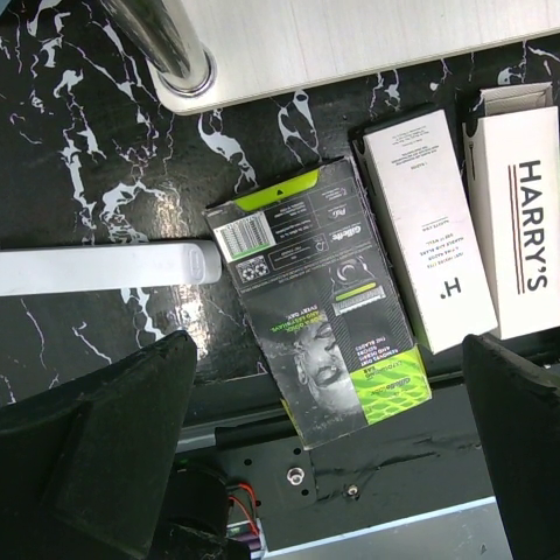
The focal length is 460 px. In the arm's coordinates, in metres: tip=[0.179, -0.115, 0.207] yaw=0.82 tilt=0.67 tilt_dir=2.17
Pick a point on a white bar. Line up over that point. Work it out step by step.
White bar: at (92, 268)
Spot straight below the gripper: (294, 266)
Error right in the image ≈ -0.132 m
Error up in the image ≈ -0.005 m
Image right, in the arm's axes = (cos(yaw), sin(yaw)) = (cos(0.82), sin(0.82)) = (0.682, 0.731)
Image up, in the arm's axes = (-sin(yaw), cos(yaw)) = (-0.731, 0.682)
Move = error right * image right + error up * image up = -0.132 * (0.682, 0.731) + (-0.005) * (-0.731, 0.682) = (-0.086, -0.100) m
New position = tip + move = (0.179, -0.115) + (-0.086, -0.100) = (0.093, -0.215) m
Length of the move = sqrt((-0.086)^2 + (-0.100)^2) = 0.132 m
Lined up before moving (within 0.02 m)? 0.132 >= 0.02, so no
